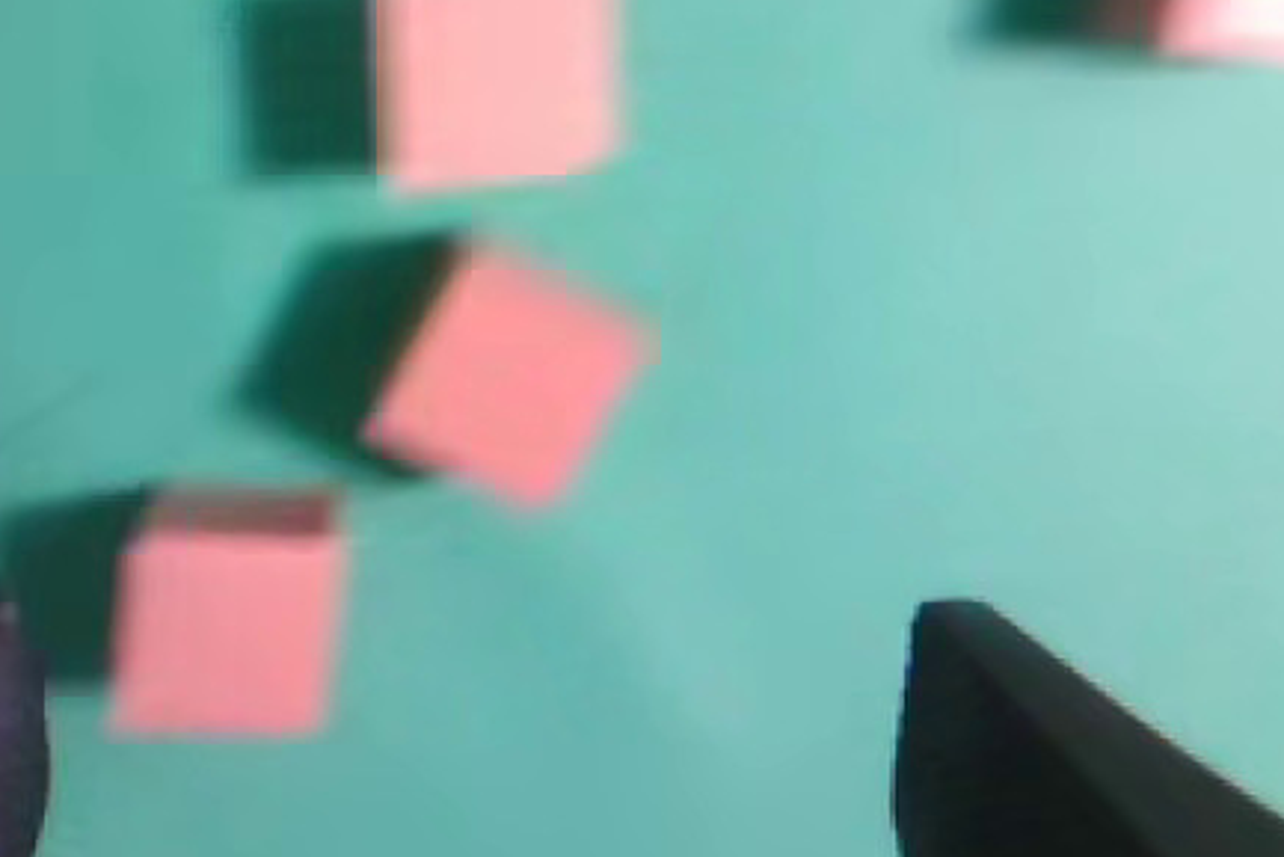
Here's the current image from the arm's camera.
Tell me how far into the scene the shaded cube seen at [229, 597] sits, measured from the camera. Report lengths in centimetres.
21.5 cm
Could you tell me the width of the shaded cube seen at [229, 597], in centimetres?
3.3 cm
